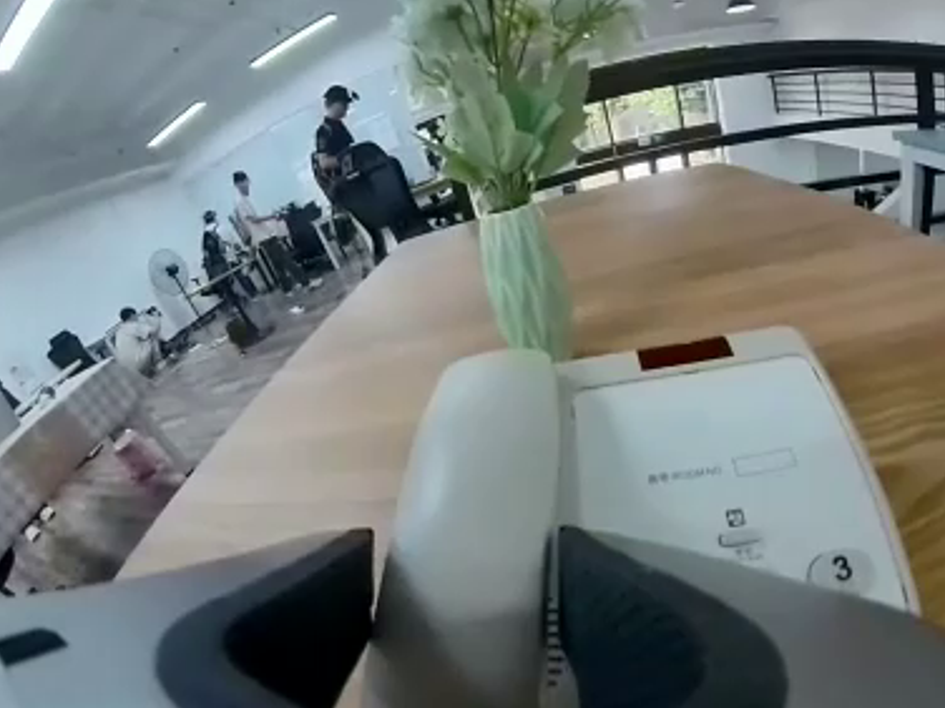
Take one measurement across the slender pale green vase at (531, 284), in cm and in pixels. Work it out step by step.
True size ≈ 5.1 cm
Edge pixels: (487, 295), (563, 277)
Size in the image = √((563 − 487)² + (295 − 277)²) = 78 px
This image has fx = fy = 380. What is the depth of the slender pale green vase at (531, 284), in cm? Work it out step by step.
Distance from the camera = focal length × true size / size in the image = 380 × 5.1 / 78 = 24.8 cm
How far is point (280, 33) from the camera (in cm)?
396.5
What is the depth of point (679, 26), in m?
4.43
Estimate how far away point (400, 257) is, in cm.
80.8
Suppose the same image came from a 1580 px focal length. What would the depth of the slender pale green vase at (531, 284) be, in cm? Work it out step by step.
Distance from the camera = focal length × true size / size in the image = 1580 × 5.1 / 78 = 103.3 cm
